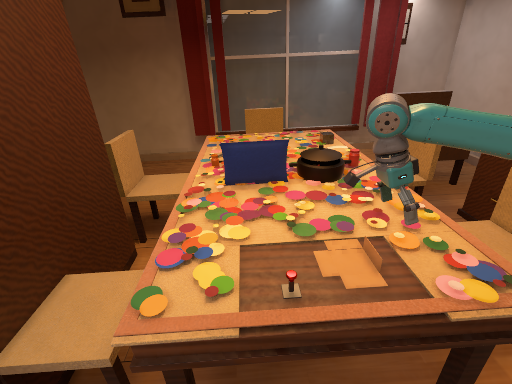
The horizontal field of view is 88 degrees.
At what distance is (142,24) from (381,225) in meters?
4.264

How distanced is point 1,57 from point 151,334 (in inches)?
50.71

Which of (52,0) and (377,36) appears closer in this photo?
(52,0)

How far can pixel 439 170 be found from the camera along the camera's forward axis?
370.4 cm

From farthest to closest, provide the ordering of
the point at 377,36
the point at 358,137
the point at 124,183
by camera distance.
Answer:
1. the point at 358,137
2. the point at 377,36
3. the point at 124,183

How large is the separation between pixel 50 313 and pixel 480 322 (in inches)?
64.26

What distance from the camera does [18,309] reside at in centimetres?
111.4

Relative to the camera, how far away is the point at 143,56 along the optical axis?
155.91 inches

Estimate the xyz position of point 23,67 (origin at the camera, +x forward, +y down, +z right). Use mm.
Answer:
(1213, -573, -1070)

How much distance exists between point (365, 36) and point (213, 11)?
2162 millimetres

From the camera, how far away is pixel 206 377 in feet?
4.510

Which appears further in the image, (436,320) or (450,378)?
(450,378)

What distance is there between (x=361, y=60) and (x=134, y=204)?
12.156 ft

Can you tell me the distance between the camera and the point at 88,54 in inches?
154.03

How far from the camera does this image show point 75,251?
1.494 meters

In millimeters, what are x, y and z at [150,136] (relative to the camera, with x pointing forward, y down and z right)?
(4485, -944, -1795)

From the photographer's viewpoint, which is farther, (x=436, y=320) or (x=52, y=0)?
(x=52, y=0)

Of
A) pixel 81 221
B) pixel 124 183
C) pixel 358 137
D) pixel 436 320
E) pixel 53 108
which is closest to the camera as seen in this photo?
pixel 436 320

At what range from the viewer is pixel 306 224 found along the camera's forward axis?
1.180 meters

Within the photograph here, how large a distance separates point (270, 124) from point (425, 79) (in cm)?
292.9

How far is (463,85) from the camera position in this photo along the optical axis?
4.002m

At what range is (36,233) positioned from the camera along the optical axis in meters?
1.230

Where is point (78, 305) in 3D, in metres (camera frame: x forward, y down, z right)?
(1.218, 0.524, -0.820)
